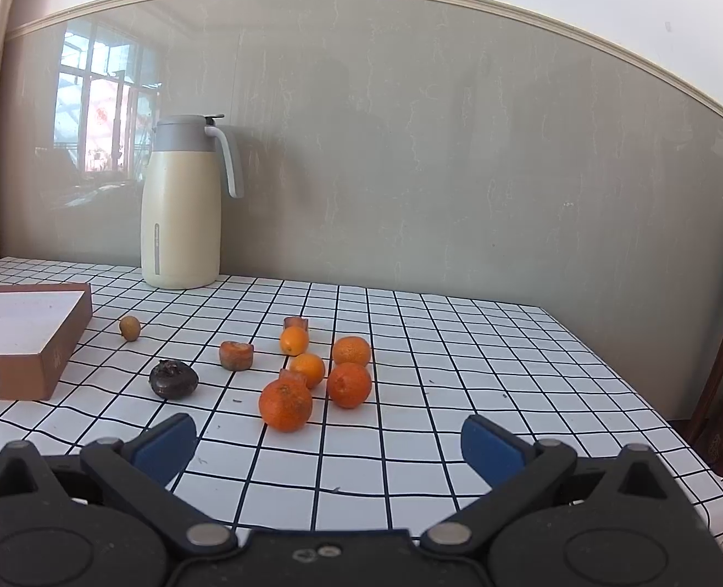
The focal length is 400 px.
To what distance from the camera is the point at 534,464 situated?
3.03 inches

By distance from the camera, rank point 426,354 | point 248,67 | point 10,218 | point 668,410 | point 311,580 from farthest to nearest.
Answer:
point 668,410
point 10,218
point 248,67
point 426,354
point 311,580

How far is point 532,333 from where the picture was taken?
0.60 meters

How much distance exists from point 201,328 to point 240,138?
0.38 metres

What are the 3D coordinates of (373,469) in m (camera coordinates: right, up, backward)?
(0.011, -0.129, -0.282)

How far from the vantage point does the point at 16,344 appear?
1.152ft

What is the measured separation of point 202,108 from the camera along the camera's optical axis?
0.66 metres

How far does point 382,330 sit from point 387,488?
0.973ft

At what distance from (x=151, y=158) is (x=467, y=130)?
1.757 ft

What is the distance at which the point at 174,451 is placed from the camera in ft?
0.33

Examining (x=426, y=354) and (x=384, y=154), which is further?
(x=384, y=154)

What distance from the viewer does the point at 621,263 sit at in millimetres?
746

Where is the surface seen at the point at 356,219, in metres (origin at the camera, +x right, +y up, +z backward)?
(-0.008, 0.131, -0.719)

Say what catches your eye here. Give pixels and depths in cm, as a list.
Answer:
- large orange (285, 405): 30.1 cm
- dark round fruit (173, 379): 32.5 cm

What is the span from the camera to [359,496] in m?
0.25

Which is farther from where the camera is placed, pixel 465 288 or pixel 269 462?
pixel 465 288

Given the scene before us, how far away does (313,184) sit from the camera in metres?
0.70

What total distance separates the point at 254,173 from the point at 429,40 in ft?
1.32
